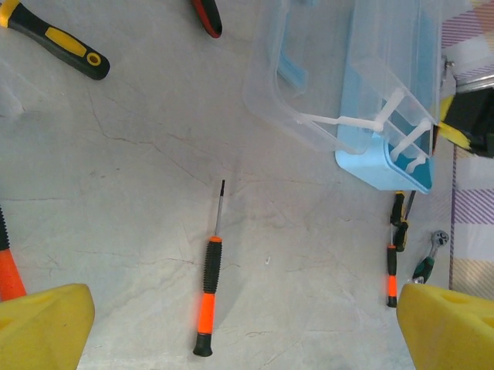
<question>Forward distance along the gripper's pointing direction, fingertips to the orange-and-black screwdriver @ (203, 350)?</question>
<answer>The along-axis distance from the fingertips to the orange-and-black screwdriver @ (203, 350) works out to 90 millimeters.</answer>
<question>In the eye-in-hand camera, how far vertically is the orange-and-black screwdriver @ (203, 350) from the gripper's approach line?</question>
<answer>The up/down move of the end effector in its own frame that lines it up with the orange-and-black screwdriver @ (203, 350) is 151 millimeters down.</answer>
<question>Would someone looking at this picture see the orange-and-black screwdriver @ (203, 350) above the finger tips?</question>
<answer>No.</answer>
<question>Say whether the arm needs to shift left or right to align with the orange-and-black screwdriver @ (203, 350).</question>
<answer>From the hand's current position, the orange-and-black screwdriver @ (203, 350) is to the left.</answer>
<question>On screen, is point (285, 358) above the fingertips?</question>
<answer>No.</answer>
